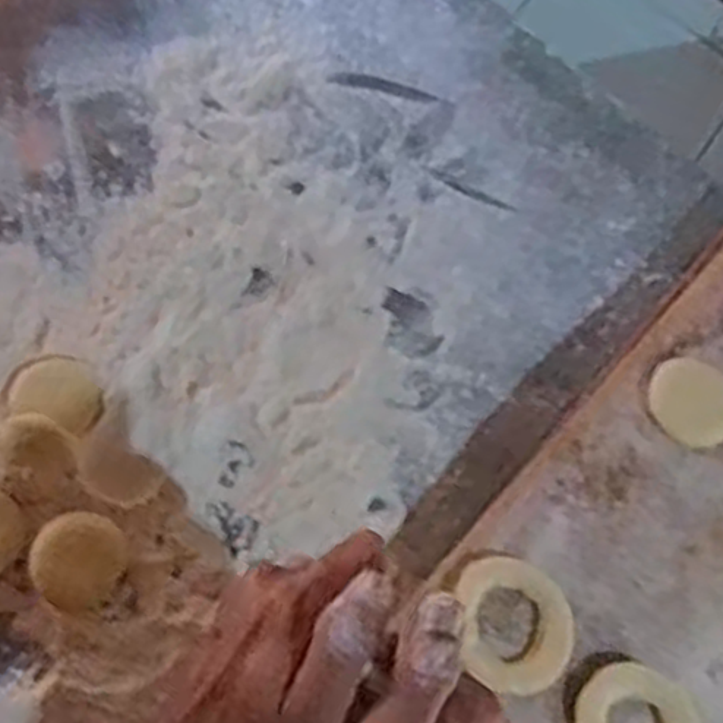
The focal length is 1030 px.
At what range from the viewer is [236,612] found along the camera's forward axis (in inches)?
15.77

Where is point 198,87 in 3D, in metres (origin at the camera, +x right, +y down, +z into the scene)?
(-0.103, -0.173, 0.635)

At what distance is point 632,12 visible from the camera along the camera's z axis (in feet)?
6.265

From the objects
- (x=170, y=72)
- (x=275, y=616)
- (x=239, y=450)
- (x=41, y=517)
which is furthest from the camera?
(x=170, y=72)

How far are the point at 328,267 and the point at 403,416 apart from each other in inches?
3.90

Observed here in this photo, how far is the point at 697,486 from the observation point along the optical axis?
596 mm

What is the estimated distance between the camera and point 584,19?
6.102 ft

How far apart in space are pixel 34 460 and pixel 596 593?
300 millimetres

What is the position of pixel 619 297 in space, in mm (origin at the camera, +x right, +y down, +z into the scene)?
(154, -39, 658)

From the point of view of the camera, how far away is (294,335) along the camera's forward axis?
596mm

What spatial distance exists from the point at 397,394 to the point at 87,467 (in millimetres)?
184

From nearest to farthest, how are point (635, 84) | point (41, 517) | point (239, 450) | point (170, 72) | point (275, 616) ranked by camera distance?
point (275, 616) < point (41, 517) < point (239, 450) < point (170, 72) < point (635, 84)

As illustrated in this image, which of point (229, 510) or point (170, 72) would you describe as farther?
point (170, 72)

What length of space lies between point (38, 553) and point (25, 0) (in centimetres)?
35.3

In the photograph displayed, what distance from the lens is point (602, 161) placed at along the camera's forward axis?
0.687m

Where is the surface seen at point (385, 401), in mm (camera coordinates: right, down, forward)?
(12, 23, 600)

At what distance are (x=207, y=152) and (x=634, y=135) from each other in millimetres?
281

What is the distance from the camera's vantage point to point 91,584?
523mm

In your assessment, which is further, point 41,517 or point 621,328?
point 621,328

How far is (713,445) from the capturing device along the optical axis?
60.5cm

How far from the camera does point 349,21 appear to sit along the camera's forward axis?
67.3cm

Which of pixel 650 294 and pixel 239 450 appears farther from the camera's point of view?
pixel 650 294

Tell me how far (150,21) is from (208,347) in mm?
225
